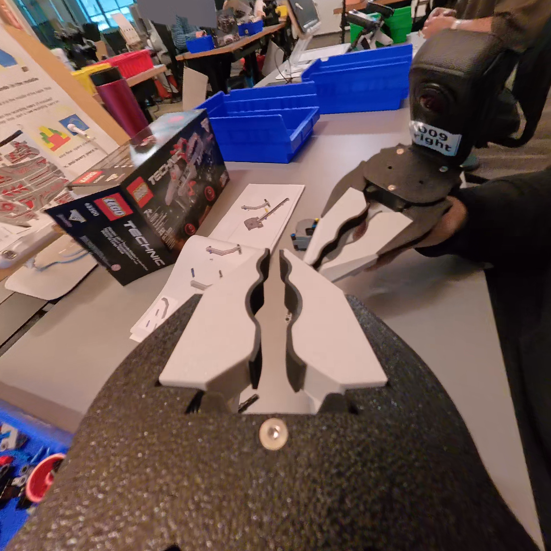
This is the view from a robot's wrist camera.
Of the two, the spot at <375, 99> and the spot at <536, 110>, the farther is the spot at <536, 110>.
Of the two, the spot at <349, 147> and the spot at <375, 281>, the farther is the spot at <349, 147>.
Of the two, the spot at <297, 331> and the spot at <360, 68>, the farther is the spot at <360, 68>.
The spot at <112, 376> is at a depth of 7 cm.
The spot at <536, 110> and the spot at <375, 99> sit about 78 cm from each other.
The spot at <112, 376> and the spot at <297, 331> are 6 cm apart.
